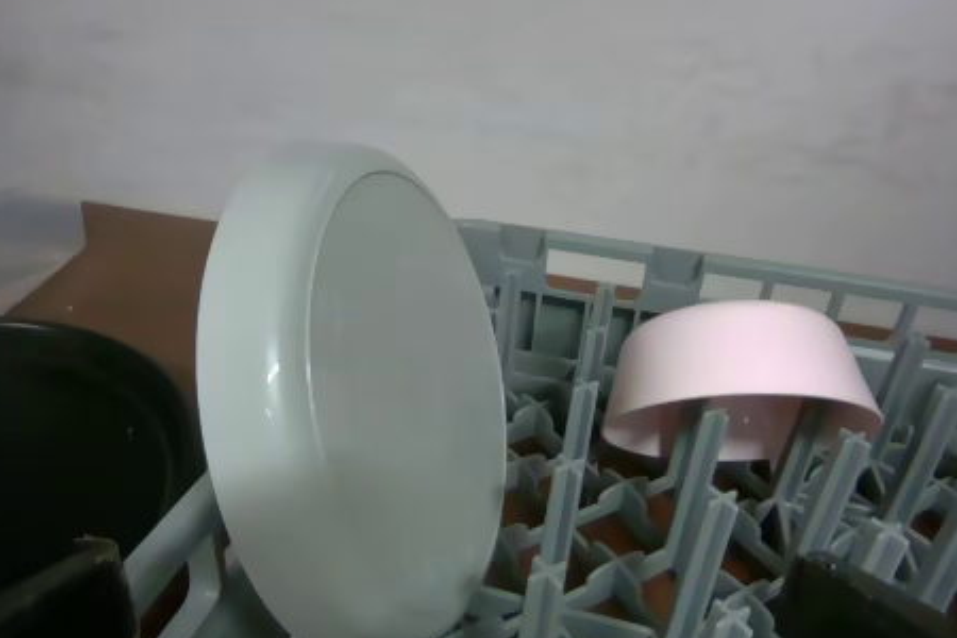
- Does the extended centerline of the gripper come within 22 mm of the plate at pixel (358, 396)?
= No.
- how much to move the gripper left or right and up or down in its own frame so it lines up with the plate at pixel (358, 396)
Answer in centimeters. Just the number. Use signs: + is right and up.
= -2.9, -3.1
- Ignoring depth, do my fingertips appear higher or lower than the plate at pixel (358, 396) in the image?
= Lower.
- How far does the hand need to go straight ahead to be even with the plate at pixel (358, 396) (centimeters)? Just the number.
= 10.4
